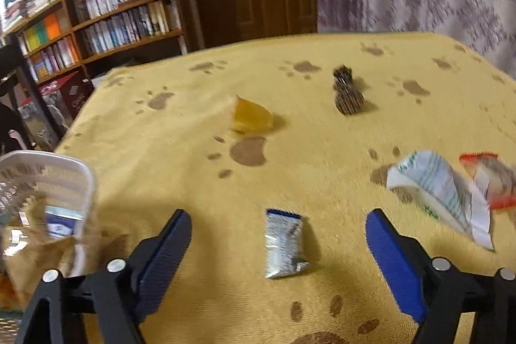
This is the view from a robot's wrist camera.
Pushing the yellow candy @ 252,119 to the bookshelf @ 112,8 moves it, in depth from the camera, farther
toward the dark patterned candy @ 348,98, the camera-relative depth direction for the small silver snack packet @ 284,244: farther
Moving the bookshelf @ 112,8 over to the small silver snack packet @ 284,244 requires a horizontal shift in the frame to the right.
